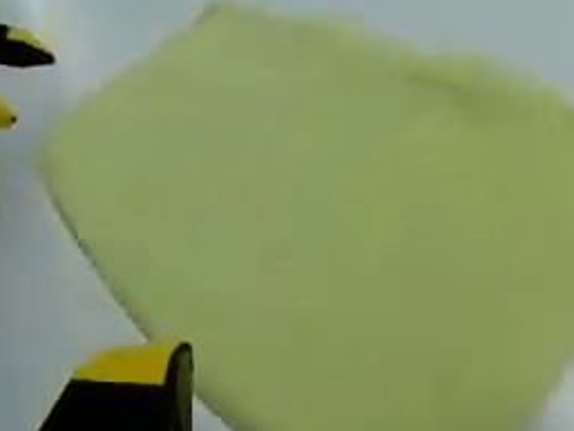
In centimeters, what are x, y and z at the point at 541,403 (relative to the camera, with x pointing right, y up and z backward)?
(8.4, -7.1, -14.1)

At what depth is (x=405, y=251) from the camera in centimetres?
19.6

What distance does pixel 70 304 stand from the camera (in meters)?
0.243

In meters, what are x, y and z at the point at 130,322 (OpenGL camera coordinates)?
(-0.078, -0.054, -0.223)

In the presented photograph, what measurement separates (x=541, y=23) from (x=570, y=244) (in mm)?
171

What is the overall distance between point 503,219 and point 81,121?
313mm

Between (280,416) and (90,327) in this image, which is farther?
(90,327)

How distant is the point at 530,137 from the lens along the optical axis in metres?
0.204

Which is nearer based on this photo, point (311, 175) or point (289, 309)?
point (289, 309)

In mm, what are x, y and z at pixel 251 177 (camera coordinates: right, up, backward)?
(-19, 20, -251)

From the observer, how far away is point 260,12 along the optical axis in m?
0.365

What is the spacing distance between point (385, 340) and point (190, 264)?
103mm

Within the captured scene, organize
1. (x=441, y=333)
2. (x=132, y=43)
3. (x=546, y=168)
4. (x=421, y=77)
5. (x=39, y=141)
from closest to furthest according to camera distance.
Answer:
(x=441, y=333), (x=546, y=168), (x=421, y=77), (x=39, y=141), (x=132, y=43)

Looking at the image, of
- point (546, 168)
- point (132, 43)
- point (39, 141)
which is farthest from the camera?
point (132, 43)

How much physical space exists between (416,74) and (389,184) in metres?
0.080

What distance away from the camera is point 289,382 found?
0.595ft

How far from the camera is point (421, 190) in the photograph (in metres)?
0.209

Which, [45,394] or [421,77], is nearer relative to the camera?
[45,394]

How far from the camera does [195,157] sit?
27.6 centimetres

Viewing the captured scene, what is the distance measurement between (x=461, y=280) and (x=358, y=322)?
0.145ft

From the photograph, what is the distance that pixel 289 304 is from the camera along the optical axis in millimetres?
202

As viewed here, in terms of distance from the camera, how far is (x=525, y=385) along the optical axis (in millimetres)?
147

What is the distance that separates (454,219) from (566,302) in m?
0.060
